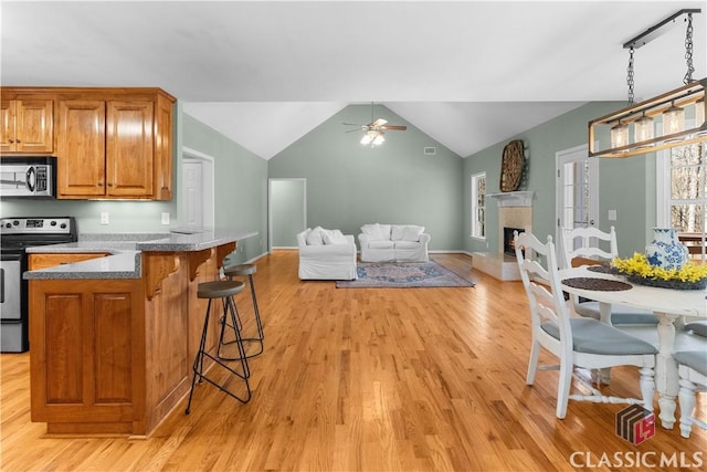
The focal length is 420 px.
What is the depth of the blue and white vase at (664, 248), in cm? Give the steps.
Edge pixels: (645, 251), (688, 251)
Physical size ≈ 24.3 cm
Apparent size = 688 - 645 = 43 px
Distance = focal length · physical size / apparent size = 420 · 24.3 / 43 = 237.3 cm
